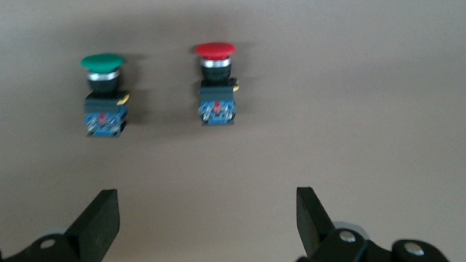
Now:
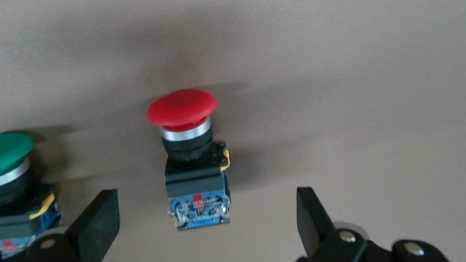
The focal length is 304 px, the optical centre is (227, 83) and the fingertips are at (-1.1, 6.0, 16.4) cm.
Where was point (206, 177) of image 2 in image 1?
[224, 92]
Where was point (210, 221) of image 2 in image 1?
[222, 122]
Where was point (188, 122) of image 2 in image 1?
[218, 55]
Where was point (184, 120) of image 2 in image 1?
[216, 54]
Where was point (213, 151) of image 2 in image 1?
[229, 81]
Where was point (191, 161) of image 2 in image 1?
[217, 81]
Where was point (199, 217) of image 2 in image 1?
[216, 118]
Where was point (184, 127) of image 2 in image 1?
[215, 58]
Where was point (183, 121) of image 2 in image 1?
[215, 54]
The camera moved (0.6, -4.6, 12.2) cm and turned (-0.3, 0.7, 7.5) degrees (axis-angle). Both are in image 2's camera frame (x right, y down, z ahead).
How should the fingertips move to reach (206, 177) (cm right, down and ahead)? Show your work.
Match in image 1: (224, 92)
Lens distortion: small
Corrected for the turn = (224, 92) rotated by (0.3, -0.7, -7.5) degrees = (221, 91)
Disparity in y = 91 - 177 = -86 px
Pixels from centre = 91 - 83 = 8 px
Depth = (focal length * move down - pixels from centre * move ahead) / disparity = (304 * (-4.6) - 8 * 12.2) / (-86) = (-1398.4 - 97.6) / (-86) = -1496 / (-86) = 17.4 cm
Right of the camera = (x - centre x) * depth / focal length = (206 - 227) * 17.4 / 304 = -1.2 cm
Down from the camera = (y - centre y) * depth / focal length = (177 - 83) * 17.4 / 304 = 5.4 cm
From the fingertips = (right, down, depth) - fingertips = (-1.2, 5.4, 17.4) - (-1.1, 6.0, 16.4) = (-0.1, -0.6, 1.0) cm
Between the fingers? maybe
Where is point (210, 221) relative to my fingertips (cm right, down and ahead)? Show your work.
Match in image 1: (222, 122)
Lens distortion: small
Corrected for the turn = (222, 122) rotated by (0.3, -0.7, -7.5) degrees = (223, 121)
Disparity in y = 121 - 221 = -100 px
Pixels from centre = 121 - 83 = 38 px
Depth = (focal length * move down - pixels from centre * move ahead) / disparity = (304 * (-4.6) - 38 * 12.2) / (-100) = (-1398.4 - 463.6) / (-100) = -1862 / (-100) = 18.6 cm
Right of the camera = (x - centre x) * depth / focal length = (210 - 227) * 18.6 / 304 = -1.0 cm
Down from the camera = (y - centre y) * depth / focal length = (221 - 83) * 18.6 / 304 = 8.4 cm
From the fingertips = (right, down, depth) - fingertips = (-1.0, 8.4, 18.6) - (-1.1, 6.0, 16.4) = (0.1, 2.4, 2.2) cm
Between the fingers? no
